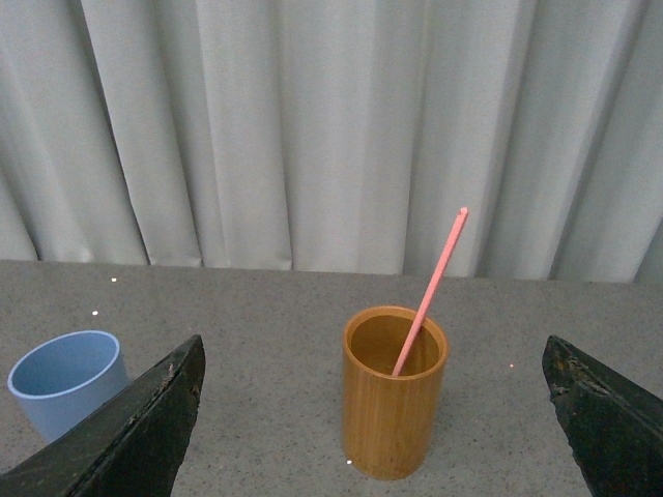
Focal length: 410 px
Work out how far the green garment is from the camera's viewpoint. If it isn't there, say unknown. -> unknown
